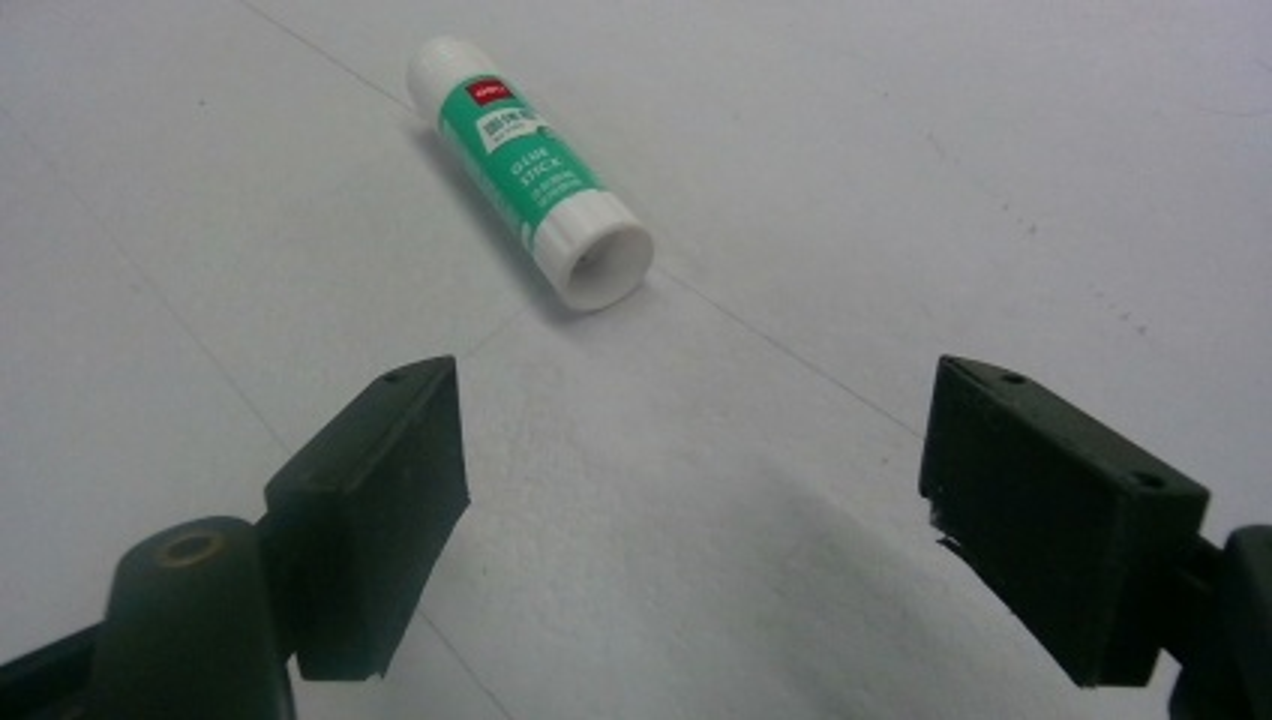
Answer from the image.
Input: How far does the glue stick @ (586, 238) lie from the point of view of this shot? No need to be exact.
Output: 0.14 m
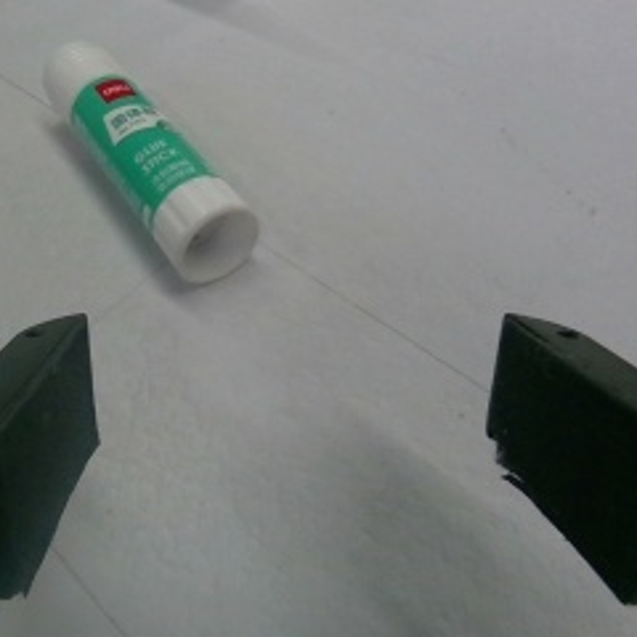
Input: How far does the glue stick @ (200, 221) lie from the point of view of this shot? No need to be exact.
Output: 0.14 m
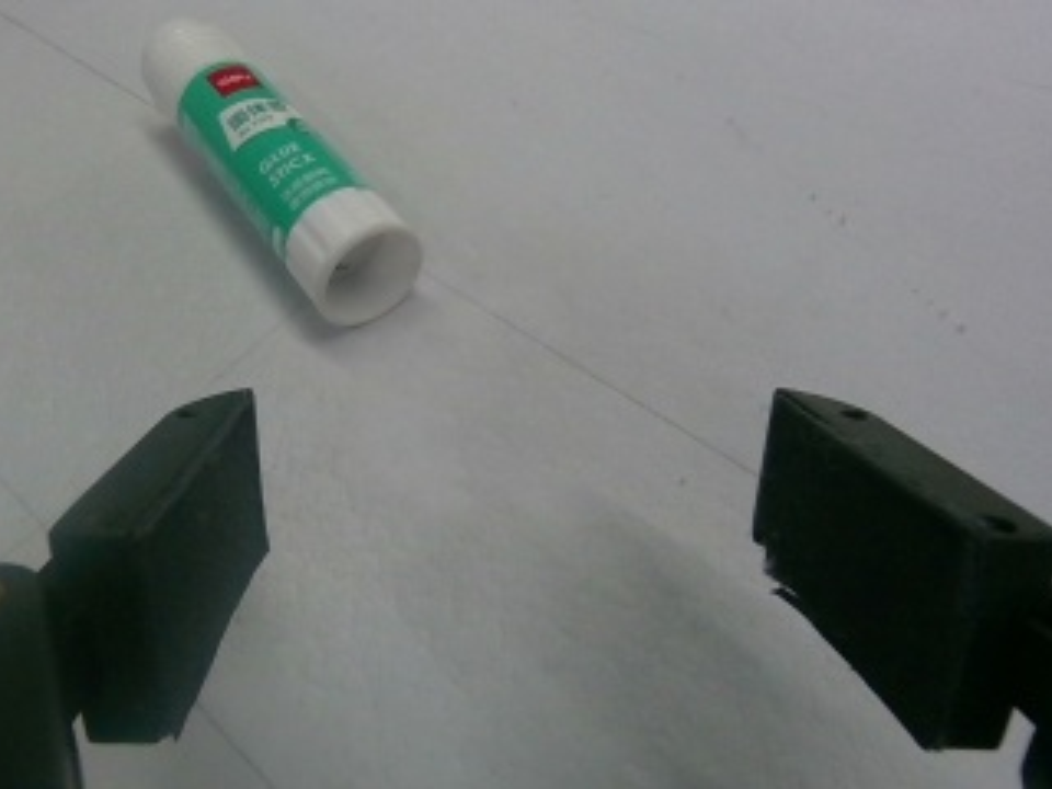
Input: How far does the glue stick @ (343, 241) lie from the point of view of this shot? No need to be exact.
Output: 0.14 m
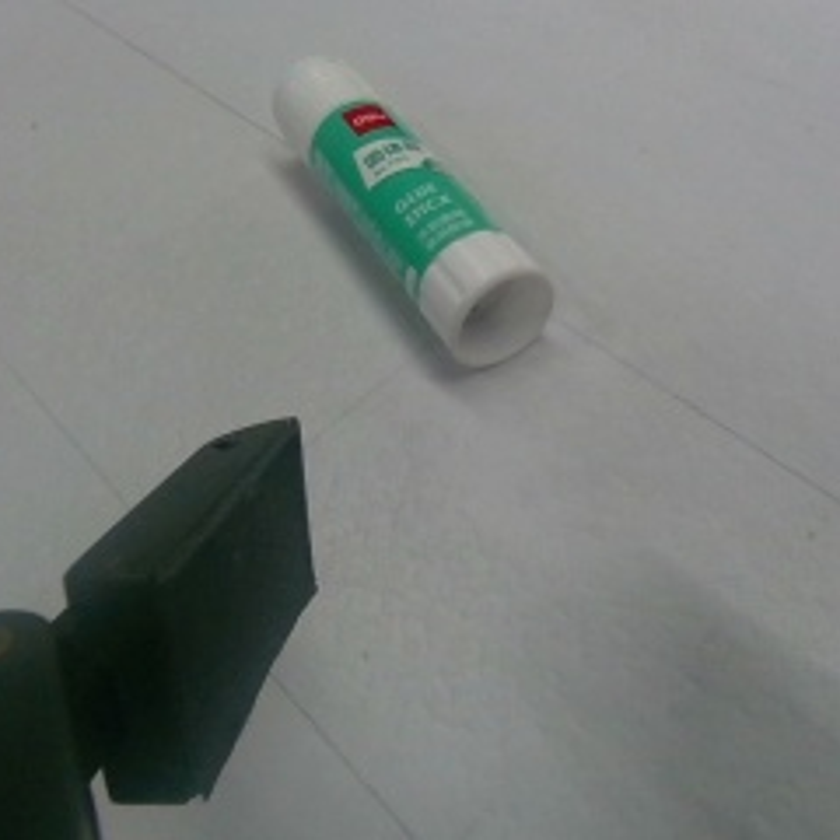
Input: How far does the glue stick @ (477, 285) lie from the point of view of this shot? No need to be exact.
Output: 0.15 m
